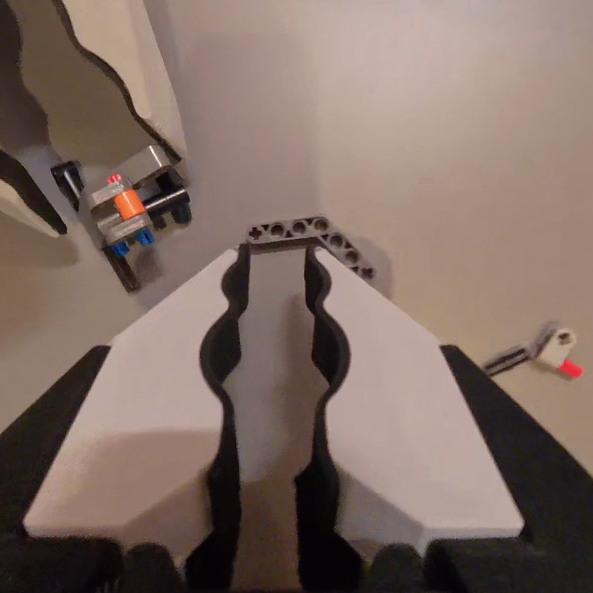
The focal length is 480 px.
In this image, the depth of the surface at (518, 8) is roughly 177 mm.
Judging by eye, the surface at (455, 470) is 72 mm from the camera.
The surface at (381, 524) has a depth from the camera of 69 mm.
As the crow flies, the surface at (455, 470) to the surface at (294, 410) is 121 mm.
Measured point to point, the surface at (518, 8) and the surface at (261, 158) are 106 mm apart.
